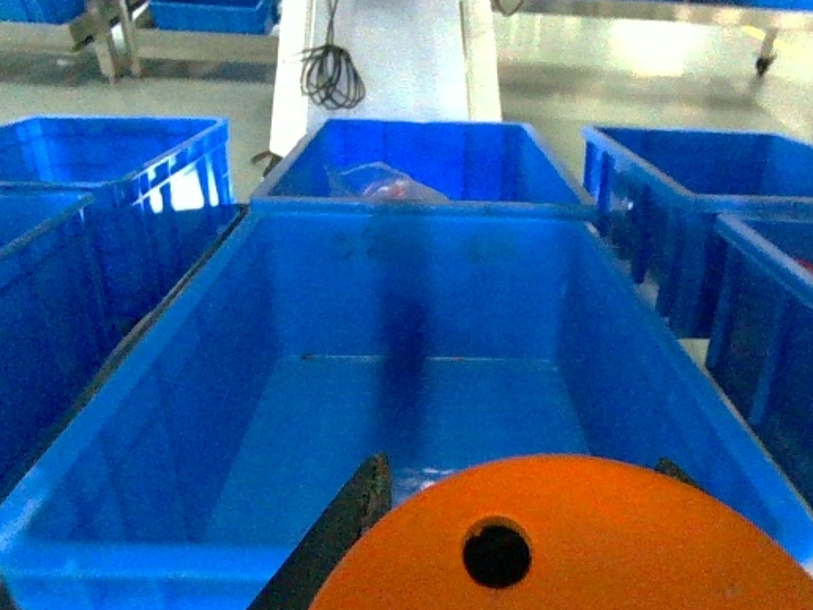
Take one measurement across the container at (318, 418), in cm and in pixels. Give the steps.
Actual size ≈ 34.1 cm
Edges: (34, 468), (685, 355)
Apparent size = √((685 − 34)² + (468 − 355)²) = 661 px
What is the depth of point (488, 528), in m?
0.066
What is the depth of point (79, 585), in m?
0.227
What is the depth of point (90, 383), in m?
0.610
